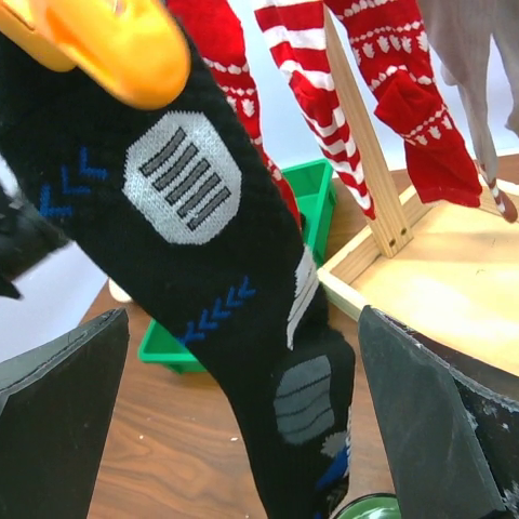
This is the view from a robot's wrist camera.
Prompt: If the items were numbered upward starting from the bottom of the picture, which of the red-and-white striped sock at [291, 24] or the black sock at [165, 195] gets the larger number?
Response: the red-and-white striped sock

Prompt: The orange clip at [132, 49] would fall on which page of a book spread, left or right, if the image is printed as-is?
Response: left

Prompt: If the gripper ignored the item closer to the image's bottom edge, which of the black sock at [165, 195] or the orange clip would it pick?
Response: the orange clip

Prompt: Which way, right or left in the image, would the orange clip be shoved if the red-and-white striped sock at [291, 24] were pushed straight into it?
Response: left

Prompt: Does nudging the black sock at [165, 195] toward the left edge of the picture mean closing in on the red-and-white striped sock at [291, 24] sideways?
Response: no

